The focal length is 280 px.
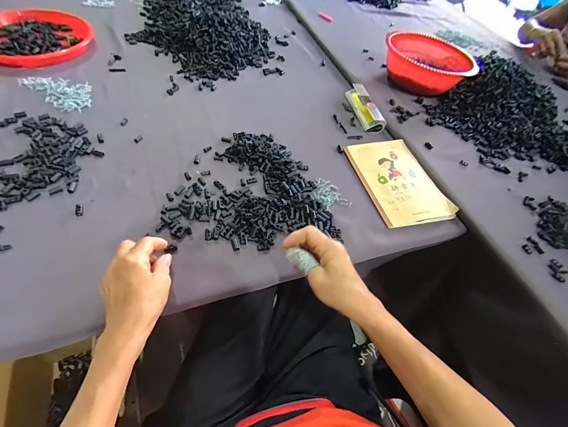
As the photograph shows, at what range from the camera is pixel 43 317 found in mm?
358

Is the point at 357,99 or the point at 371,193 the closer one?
the point at 371,193

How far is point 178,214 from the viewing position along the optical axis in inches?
17.45

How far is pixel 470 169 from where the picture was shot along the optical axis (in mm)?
605

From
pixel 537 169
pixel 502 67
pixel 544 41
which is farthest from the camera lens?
pixel 544 41

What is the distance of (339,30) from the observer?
103.0 centimetres

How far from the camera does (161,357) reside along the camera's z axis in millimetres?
790

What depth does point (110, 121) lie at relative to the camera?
0.558m

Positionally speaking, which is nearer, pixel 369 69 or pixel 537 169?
pixel 537 169

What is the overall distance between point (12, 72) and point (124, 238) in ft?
1.719

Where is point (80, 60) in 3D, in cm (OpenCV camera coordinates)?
(-49.1, -36.7, 68.1)

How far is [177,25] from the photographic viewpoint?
0.786 m

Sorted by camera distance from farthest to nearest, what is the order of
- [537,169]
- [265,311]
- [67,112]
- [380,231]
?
[537,169] > [67,112] > [380,231] > [265,311]

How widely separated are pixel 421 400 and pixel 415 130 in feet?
1.836

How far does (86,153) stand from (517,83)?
105.7cm

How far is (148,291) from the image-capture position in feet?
0.997

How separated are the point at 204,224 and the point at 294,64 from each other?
2.070 ft

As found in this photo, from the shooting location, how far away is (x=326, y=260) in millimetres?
325

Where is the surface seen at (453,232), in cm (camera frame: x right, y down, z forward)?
(31.5, 3.6, 52.5)

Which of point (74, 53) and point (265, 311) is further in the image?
point (74, 53)

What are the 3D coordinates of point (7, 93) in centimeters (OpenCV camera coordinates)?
(-55.3, -23.8, 56.5)

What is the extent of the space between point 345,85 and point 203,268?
0.643 meters

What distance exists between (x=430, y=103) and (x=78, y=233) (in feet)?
2.749
